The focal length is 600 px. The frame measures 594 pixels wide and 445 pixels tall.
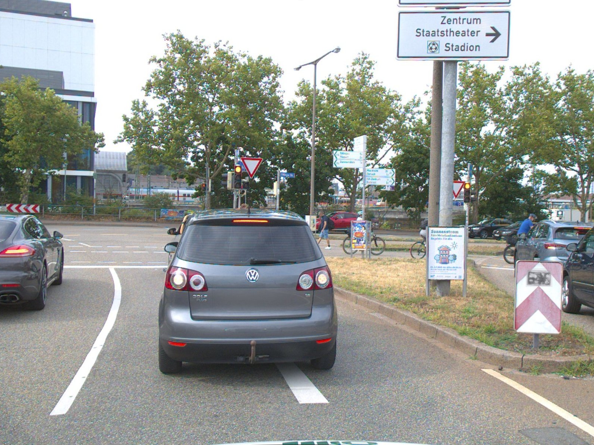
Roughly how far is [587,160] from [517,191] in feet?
22.5

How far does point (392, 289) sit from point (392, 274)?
315cm

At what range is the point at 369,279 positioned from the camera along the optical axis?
41.5 ft

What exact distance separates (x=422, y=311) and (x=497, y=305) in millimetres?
1221

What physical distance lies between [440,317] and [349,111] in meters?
42.1

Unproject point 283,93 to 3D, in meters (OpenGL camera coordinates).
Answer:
(-1.01, 8.93, -43.31)

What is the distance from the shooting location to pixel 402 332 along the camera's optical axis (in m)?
7.92

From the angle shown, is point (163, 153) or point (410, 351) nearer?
point (410, 351)

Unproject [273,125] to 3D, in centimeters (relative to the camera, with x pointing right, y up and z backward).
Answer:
(-178, 701, -4561)

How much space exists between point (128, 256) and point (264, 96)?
24.4 metres

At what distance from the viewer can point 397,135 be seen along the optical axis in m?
46.1

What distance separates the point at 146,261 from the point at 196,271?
508 inches

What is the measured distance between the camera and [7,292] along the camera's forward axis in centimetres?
817

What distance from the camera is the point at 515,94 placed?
50.6 meters

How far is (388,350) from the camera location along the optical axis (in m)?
6.73

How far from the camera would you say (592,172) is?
55163 mm

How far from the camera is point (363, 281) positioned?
40.1 feet

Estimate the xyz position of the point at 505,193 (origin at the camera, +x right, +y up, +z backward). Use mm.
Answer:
(18594, 2480, -53289)

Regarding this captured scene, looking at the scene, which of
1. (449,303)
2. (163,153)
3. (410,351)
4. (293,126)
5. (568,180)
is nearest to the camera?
(410,351)

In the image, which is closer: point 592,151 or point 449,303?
point 449,303

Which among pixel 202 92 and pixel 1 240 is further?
pixel 202 92

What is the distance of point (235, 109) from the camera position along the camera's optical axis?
41191mm

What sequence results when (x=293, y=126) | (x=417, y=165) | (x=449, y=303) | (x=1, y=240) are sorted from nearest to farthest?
(x=1, y=240)
(x=449, y=303)
(x=293, y=126)
(x=417, y=165)
